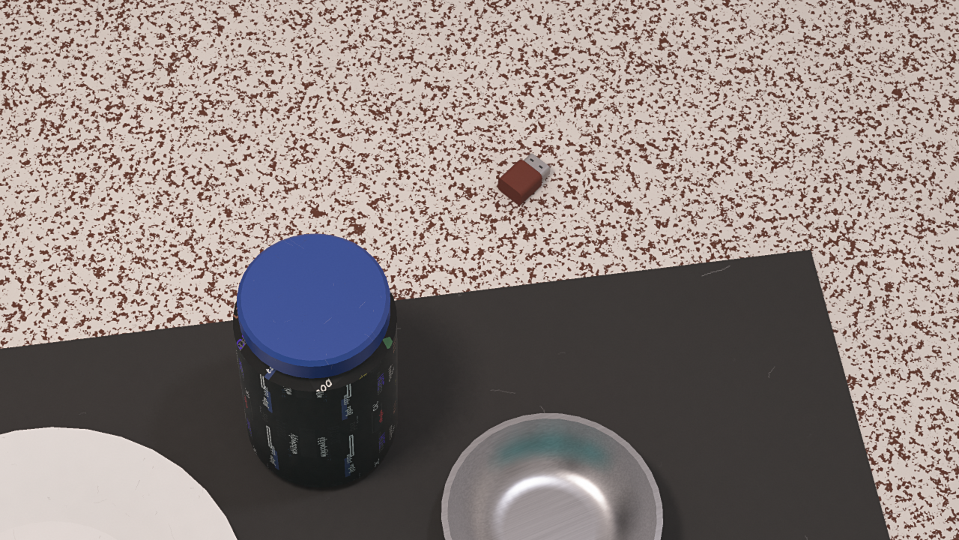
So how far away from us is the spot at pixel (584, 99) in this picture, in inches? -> about 46.8 inches
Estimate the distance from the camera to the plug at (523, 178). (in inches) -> about 45.1 inches
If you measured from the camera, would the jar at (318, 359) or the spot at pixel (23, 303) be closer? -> the jar at (318, 359)
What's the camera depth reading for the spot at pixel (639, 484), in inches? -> about 41.3 inches
